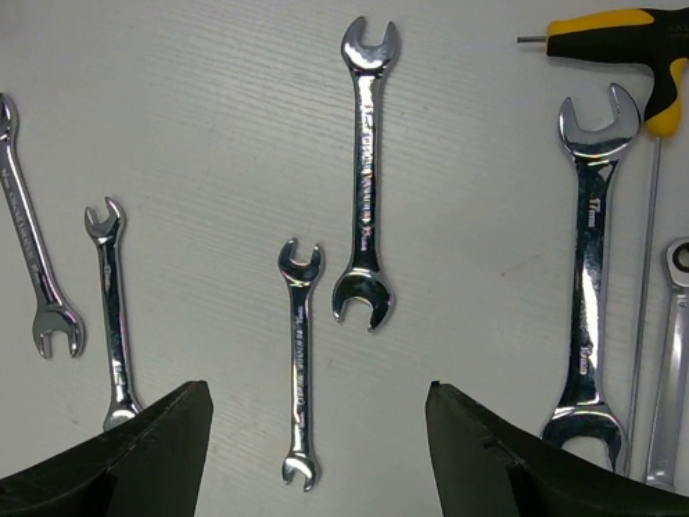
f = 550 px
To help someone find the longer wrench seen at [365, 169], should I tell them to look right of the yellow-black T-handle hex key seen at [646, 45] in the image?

no

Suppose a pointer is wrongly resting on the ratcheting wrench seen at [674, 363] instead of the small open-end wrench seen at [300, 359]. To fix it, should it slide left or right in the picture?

left

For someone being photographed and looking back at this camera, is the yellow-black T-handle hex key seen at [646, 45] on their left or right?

left

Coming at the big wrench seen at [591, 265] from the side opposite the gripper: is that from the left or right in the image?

right

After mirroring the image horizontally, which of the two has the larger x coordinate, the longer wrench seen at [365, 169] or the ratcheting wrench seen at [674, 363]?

the longer wrench

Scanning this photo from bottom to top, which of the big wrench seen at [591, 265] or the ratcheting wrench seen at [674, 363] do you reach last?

the big wrench

